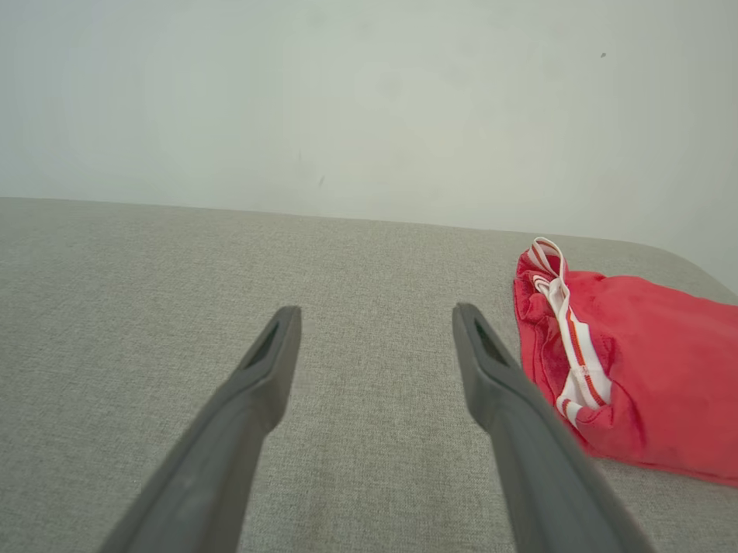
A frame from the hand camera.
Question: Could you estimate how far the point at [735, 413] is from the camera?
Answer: 0.178 m

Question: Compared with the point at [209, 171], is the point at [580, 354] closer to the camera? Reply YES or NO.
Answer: YES

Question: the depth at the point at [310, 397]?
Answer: 0.215 m

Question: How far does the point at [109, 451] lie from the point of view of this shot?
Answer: 0.188 m

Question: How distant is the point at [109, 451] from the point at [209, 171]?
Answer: 0.528 m

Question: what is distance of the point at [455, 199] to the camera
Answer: 0.606 m

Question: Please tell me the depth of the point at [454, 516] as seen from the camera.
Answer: 0.164 m

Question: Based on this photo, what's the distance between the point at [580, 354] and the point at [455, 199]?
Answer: 0.441 m

